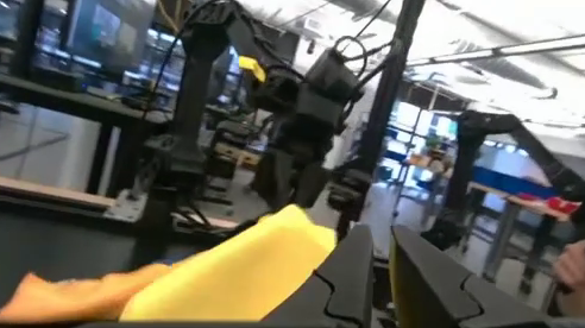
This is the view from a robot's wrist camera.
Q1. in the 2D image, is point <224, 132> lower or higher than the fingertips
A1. Higher

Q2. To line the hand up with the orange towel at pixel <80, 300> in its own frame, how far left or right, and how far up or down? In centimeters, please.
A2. 27.9 cm to the left, 19.1 cm down

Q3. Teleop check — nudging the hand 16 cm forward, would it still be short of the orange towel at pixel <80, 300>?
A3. Yes

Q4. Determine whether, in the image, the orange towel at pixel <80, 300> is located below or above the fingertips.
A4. Below

